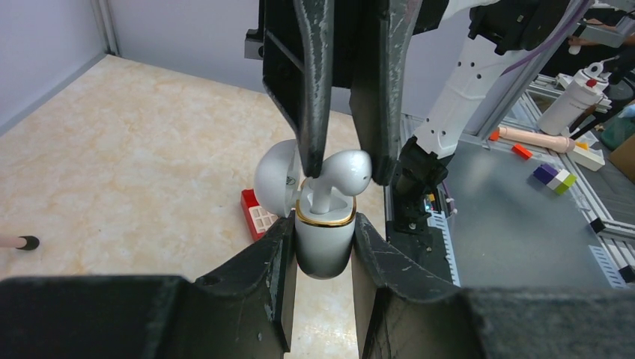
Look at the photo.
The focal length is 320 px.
### The point at (526,96) vs the point at (152,145): how much deeper into the scene is the first?
It's 56.4 centimeters deeper.

### The point at (456,40) vs the point at (461,114): how much deeper into the scene is the first?
It's 25.4 centimeters deeper.

### The point at (591,198) vs the point at (542,264): how much deeper into the scene is the first?
It's 18.6 centimeters deeper.

### Give the depth of the point at (571,227) relative to the camera.
Around 73.3 centimeters.

### What is the direct line distance between the point at (542,264) and the point at (591,198)?
About 33.8 centimeters.

### How far from the point at (526,96) is the point at (461,114)?
The distance is about 90.0 centimeters.

### Determine the distance from the point at (152,145) to the point at (456,40).
They're about 70.6 centimeters apart.

